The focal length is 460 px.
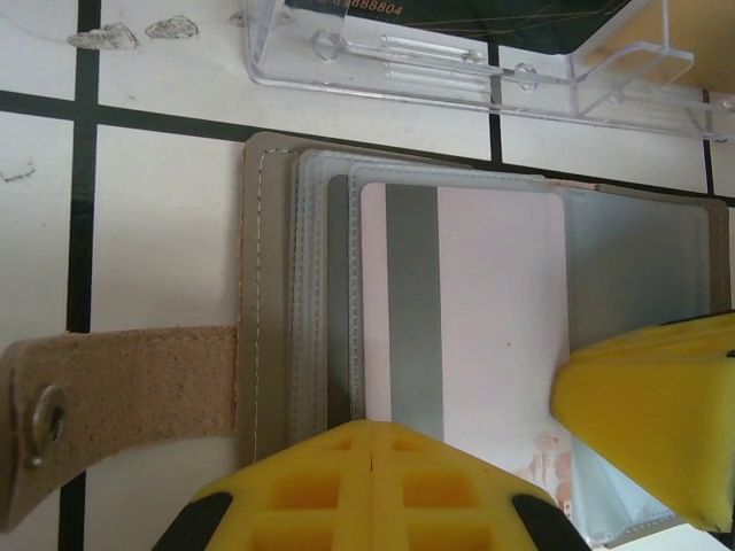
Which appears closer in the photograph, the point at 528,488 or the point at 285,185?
the point at 528,488

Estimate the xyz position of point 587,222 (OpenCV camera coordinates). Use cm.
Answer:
(6.2, -1.6, 12.6)

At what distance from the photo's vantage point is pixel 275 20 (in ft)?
0.338

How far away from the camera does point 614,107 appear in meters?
0.148

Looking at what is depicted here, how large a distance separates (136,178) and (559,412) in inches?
4.26

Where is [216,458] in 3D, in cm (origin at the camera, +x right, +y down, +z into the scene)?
(-3.0, 3.7, 9.1)

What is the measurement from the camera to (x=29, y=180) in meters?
0.083

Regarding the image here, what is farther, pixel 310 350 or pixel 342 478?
pixel 310 350

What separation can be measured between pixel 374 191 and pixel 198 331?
4.7 centimetres

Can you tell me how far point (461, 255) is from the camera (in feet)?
0.349

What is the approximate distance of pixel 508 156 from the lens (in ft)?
0.422

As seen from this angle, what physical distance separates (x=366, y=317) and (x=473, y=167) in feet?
0.180

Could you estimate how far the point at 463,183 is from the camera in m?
0.109

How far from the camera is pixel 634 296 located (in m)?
0.131

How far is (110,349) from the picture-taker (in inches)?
3.25

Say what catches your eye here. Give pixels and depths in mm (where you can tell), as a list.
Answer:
- metal snap (46,414)
- white-tiled table (160,208): 91 mm
- card holder (642,264): 134 mm
- dark card (493,9)
- clear plastic tray (461,63)
- pale credit card (493,309): 108 mm

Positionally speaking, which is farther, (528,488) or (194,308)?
(194,308)

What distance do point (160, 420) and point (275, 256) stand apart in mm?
39
